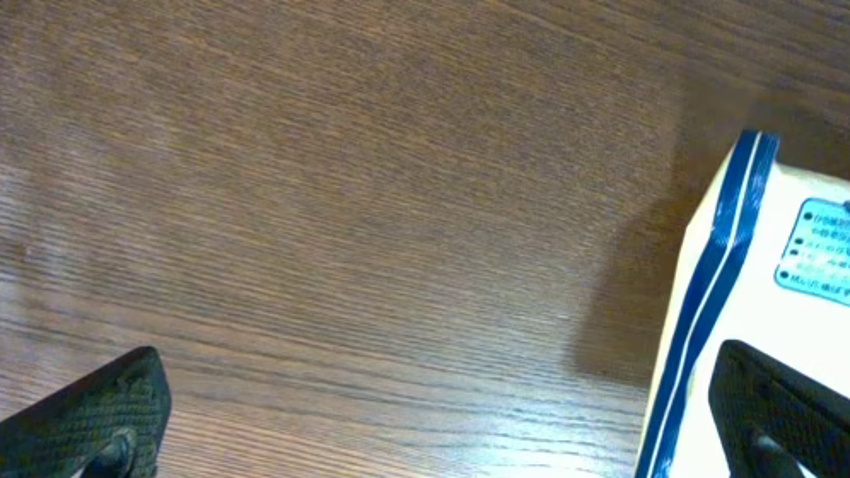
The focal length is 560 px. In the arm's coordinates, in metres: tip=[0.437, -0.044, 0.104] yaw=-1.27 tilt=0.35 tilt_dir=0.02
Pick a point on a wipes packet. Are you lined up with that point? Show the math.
Wipes packet: at (815, 262)
Where the gripper would land: (410, 233)
Gap right in the image ≈ 0.142 m
Gap up in the image ≈ -0.007 m
Image right, in the arm's axes = (cos(yaw), sin(yaw)) = (cos(-1.27), sin(-1.27)) = (0.296, -0.955)
Image up, in the arm's axes = (-sin(yaw), cos(yaw)) = (0.955, 0.296)
Move = gap right · image right + gap up · image up = 0.142 · (0.296, -0.955) + (-0.007) · (0.955, 0.296) = (0.035, -0.138) m
Target = tip + move = (0.437, -0.044) + (0.035, -0.138) = (0.472, -0.182) m
Length of the move = √(0.035² + (-0.138)²) = 0.142 m
Lined up (within 0.02 m)? 0.142 ≥ 0.02, so no
